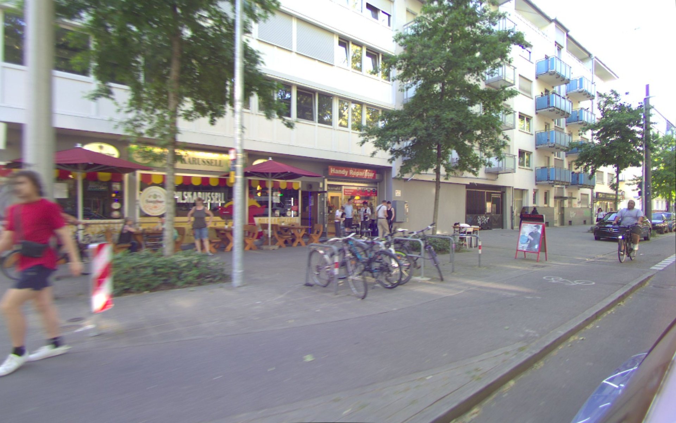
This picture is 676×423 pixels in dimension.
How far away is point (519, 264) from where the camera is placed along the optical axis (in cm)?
919

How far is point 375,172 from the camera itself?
17.5 meters

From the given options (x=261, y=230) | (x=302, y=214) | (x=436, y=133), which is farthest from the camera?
(x=302, y=214)

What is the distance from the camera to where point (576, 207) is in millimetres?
32981

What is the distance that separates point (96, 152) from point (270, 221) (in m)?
5.67

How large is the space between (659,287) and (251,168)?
10095 millimetres

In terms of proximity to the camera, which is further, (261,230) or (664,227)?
(664,227)

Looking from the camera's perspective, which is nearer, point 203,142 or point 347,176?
point 203,142

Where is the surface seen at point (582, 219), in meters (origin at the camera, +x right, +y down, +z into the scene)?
(24.18, 1.15, 33.94)

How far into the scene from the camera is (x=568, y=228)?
26.2 metres

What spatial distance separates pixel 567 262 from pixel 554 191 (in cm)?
2366

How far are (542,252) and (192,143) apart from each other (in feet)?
41.6

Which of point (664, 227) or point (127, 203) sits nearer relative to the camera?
point (127, 203)

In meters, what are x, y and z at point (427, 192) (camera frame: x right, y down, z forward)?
(5.17, -0.81, 19.19)

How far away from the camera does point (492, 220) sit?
2396 centimetres

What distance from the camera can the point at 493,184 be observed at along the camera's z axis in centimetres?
2518

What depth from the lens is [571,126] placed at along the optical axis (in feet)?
106

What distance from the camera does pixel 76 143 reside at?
10386 mm

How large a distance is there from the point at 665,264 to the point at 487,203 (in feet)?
45.7

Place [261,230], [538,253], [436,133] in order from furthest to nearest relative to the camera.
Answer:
[261,230] → [538,253] → [436,133]

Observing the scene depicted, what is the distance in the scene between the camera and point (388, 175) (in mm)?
17733

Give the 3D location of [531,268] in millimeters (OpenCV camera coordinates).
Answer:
(4805, 1434, 8489)

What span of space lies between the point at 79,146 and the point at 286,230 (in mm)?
7505
